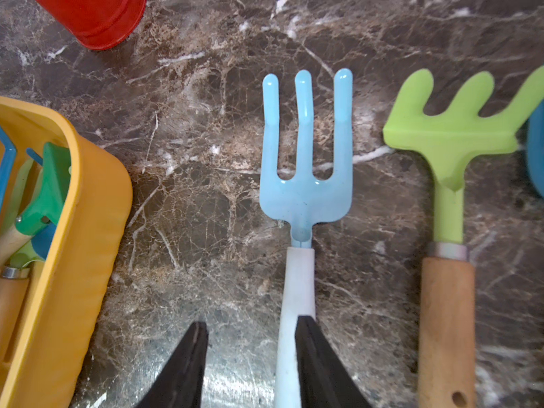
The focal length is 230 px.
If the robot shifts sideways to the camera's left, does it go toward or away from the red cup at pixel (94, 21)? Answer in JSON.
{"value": "toward"}
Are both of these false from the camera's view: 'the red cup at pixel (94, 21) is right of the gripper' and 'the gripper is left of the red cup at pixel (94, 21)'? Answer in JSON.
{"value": "yes"}
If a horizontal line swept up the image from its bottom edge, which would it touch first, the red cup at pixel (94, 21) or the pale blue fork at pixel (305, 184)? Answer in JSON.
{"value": "the pale blue fork"}
